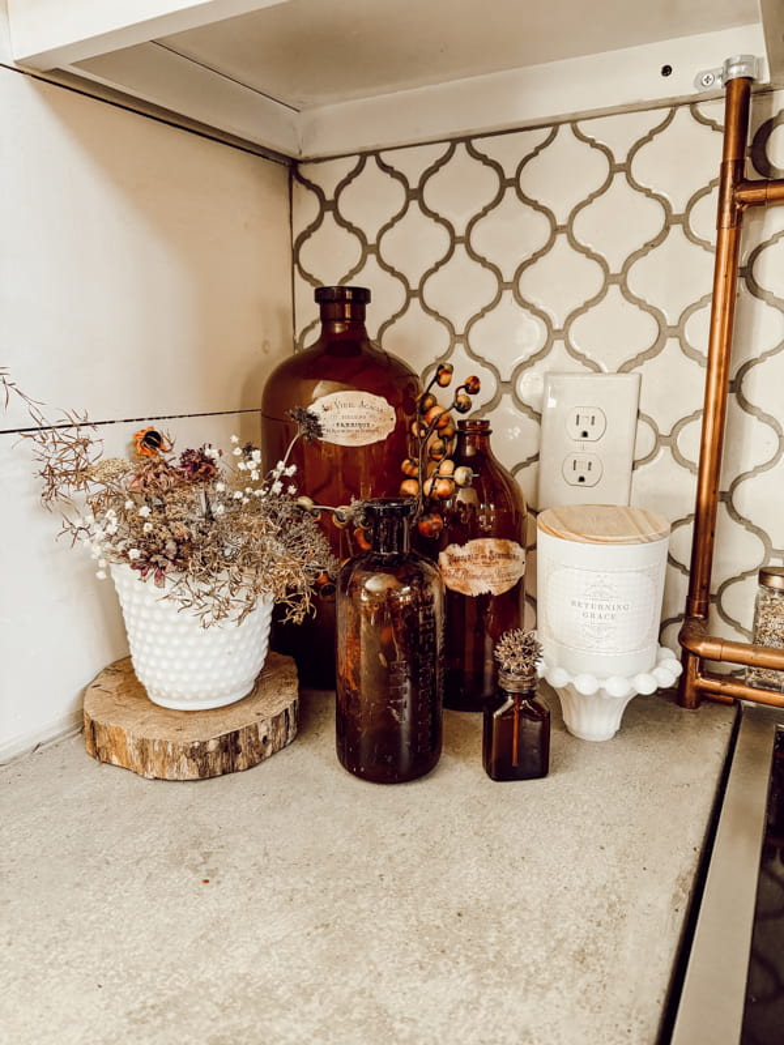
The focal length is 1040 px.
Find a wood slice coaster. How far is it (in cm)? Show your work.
Position in the image: (188, 729)
Opposite edges: (86, 732), (295, 719)
Size in the image = √((295 - 86)² + (732 - 719)²) = 209 px
Actual size ≈ 15.1 cm
Distance = focal length · actual size / size in the image = 1040 · 15.1 / 209 = 75.1 cm
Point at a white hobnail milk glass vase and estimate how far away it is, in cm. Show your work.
Position in the image: (190, 647)
Opposite edges: (120, 605), (255, 679)
Size in the image = √((255 - 120)² + (679 - 605)²) = 154 px
Actual size ≈ 11.0 cm
Distance = focal length · actual size / size in the image = 1040 · 11.0 / 154 = 74.3 cm
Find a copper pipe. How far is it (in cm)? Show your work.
Position in the image: (718, 348)
Opposite edges: (698, 614), (741, 77)
Size in the image = √((741 - 698)² + (614 - 77)²) = 539 px
Actual size ≈ 40.7 cm
Distance = focal length · actual size / size in the image = 1040 · 40.7 / 539 = 78.5 cm
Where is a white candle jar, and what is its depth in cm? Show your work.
Position in the image: (600, 588)
Opposite edges: (600, 678), (601, 504)
Size in the image = √((601 - 600)² + (678 - 504)²) = 174 px
Actual size ≈ 12.5 cm
Distance = focal length · actual size / size in the image = 1040 · 12.5 / 174 = 74.7 cm
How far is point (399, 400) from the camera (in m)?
0.843
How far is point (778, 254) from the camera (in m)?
0.795
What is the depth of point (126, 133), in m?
0.812
